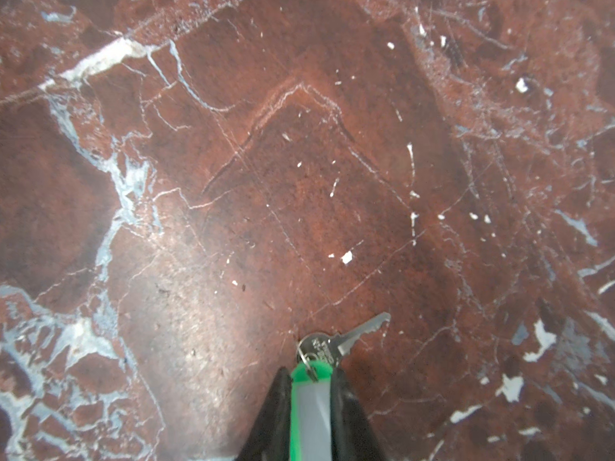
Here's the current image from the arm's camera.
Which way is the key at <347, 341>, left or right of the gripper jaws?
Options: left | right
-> right
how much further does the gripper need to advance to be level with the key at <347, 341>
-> 16 mm
